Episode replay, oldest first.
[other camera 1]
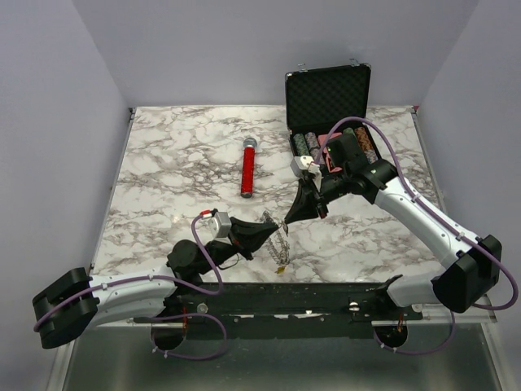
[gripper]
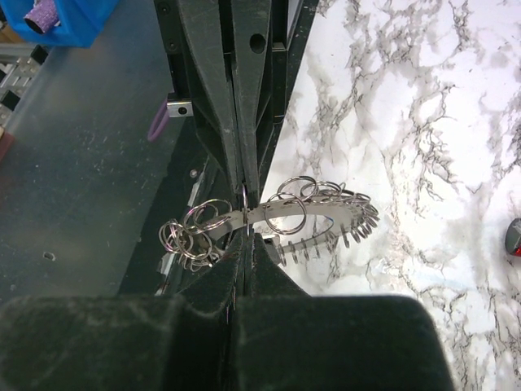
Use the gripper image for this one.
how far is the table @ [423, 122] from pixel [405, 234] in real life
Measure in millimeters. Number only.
157
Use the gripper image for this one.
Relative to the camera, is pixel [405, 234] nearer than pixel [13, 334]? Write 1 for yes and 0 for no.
0
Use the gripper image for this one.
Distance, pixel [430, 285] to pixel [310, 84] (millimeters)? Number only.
320
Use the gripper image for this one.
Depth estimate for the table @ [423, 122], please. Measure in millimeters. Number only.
418
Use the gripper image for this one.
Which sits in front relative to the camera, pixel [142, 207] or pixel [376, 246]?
pixel [376, 246]
